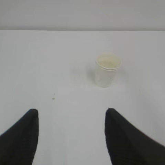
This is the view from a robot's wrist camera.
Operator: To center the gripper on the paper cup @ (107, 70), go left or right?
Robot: right
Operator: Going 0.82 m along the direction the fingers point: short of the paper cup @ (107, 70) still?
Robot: no
